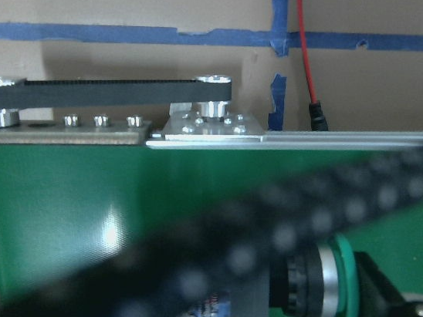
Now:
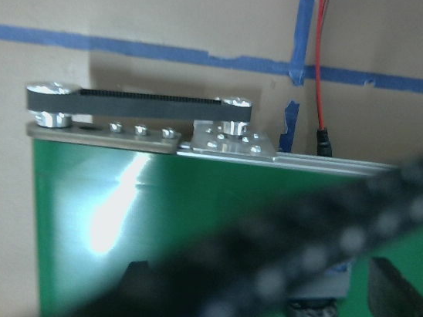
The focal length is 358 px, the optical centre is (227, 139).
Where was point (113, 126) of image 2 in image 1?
[68, 119]
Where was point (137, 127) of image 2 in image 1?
[96, 118]
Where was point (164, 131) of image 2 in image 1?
[129, 119]
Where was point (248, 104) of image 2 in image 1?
[227, 79]
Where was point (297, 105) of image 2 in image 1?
[284, 78]
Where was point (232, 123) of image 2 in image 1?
[211, 103]
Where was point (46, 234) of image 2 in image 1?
[5, 255]
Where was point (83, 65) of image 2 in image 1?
[36, 58]
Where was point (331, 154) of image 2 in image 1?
[327, 129]
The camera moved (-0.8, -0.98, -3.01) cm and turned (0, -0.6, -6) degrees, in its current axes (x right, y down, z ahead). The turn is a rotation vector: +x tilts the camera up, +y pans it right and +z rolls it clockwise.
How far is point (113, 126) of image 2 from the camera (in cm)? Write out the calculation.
Match in image 1: (68, 119)
Lens distortion: small
Corrected for the turn = (68, 119) rotated by (0, 0.6, 6) degrees = (75, 103)
Parallax in x = 75 − 113 = -38 px
Pixels from centre = 75 − 227 = -152 px
Depth = (focal length × move right − pixels from centre × move ahead) / parallax = (358 × (-0.8) − (-152) × (-3.01)) / (-38) = (-286.4 − 457.52) / (-38) = -743.92 / (-38) = 19.6 cm
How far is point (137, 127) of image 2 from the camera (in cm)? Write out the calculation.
Match in image 1: (96, 118)
Lens distortion: small
Corrected for the turn = (96, 118) rotated by (0, 0.6, 6) degrees = (103, 105)
Parallax in x = 103 − 137 = -34 px
Pixels from centre = 103 − 227 = -124 px
Depth = (focal length × move right − pixels from centre × move ahead) / parallax = (358 × (-0.8) − (-124) × (-3.01)) / (-34) = (-286.4 − 373.24) / (-34) = -659.64 / (-34) = 19.4 cm
